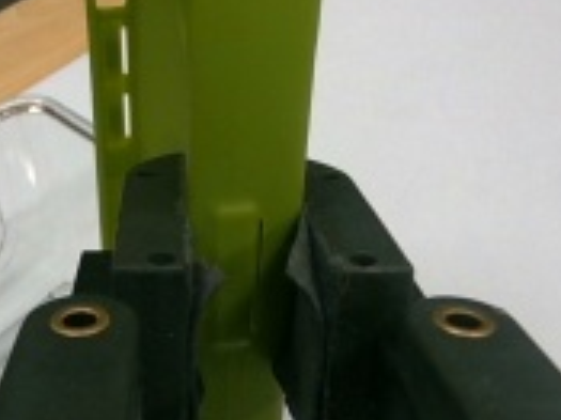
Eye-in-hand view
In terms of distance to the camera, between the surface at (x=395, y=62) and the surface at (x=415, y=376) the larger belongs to the surface at (x=395, y=62).
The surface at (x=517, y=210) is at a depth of 260 millimetres.
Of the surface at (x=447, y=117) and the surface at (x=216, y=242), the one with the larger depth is the surface at (x=447, y=117).
